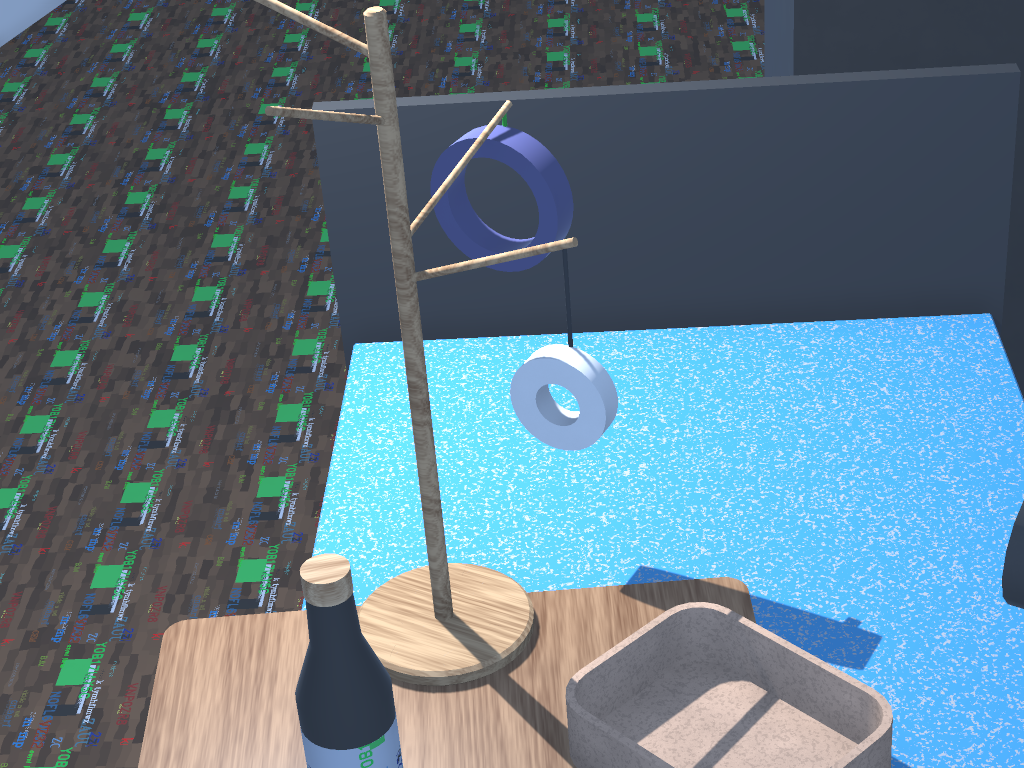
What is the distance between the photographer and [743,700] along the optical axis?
4.365ft

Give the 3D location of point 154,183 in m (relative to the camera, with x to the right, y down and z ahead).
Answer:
(-0.834, -0.468, 4.399)

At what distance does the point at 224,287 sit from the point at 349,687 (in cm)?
286.7

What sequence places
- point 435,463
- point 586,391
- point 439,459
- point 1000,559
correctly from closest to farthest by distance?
point 586,391
point 435,463
point 1000,559
point 439,459

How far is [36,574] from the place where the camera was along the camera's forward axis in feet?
10.229

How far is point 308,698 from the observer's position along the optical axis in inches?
45.08

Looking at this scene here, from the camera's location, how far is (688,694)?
1340 millimetres

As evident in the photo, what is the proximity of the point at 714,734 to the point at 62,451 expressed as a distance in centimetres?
234.1

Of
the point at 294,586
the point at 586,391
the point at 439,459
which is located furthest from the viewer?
the point at 294,586

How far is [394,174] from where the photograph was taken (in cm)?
122.1

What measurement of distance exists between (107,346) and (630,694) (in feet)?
8.506

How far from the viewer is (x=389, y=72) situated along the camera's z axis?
3.892 ft

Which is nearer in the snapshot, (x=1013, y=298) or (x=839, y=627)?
(x=839, y=627)

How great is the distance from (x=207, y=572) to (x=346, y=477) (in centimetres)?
153.6

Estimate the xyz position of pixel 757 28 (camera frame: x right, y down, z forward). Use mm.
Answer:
(646, -935, 4956)

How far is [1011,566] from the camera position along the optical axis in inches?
32.38

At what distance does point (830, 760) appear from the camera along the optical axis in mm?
1273

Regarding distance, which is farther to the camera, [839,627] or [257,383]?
[257,383]

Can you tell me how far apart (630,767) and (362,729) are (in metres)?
0.195

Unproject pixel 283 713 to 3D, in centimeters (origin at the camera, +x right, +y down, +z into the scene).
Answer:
(-16.5, 23.7, 135.8)

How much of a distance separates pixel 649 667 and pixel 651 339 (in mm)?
496

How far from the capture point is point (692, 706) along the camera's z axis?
1.329m
